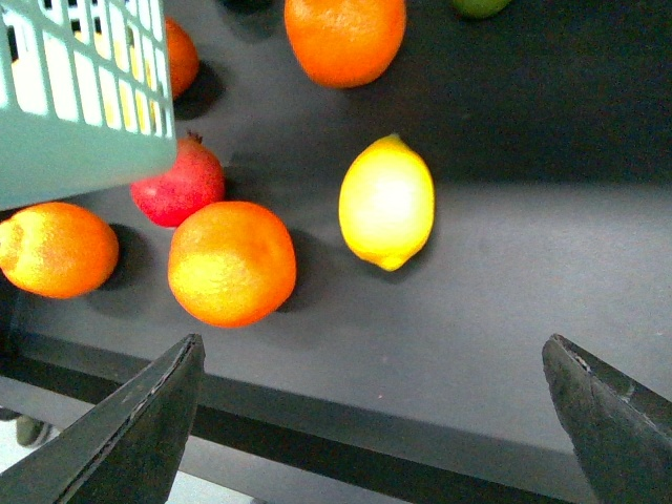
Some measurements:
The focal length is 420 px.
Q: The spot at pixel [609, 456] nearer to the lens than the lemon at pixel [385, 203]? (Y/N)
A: Y
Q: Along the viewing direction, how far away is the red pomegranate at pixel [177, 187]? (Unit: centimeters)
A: Roughly 33.0 cm.
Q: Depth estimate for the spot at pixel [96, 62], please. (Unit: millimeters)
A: Its depth is about 178 mm.
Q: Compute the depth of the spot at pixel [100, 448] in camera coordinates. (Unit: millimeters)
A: I'd estimate 63 mm.
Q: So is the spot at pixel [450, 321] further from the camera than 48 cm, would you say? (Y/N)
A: N
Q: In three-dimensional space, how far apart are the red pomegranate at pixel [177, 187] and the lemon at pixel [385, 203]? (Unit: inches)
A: roughly 6.7 in
